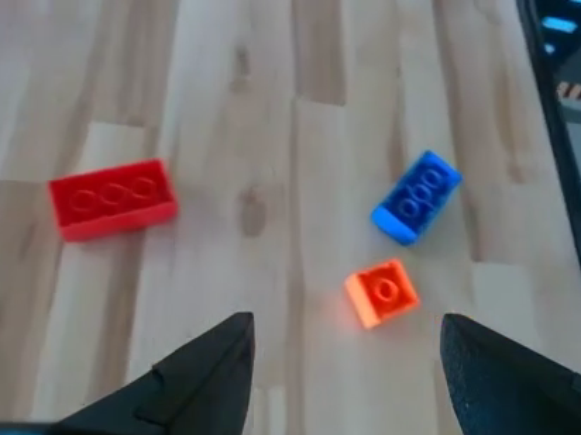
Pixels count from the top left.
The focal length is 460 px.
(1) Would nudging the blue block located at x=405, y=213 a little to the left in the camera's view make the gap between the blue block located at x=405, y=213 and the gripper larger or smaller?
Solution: Smaller
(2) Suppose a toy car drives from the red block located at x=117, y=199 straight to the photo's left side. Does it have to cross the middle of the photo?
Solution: No
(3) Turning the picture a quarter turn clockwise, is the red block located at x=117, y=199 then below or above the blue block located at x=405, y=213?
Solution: Above
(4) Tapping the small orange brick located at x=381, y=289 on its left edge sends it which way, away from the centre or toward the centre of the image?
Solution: Away from the centre
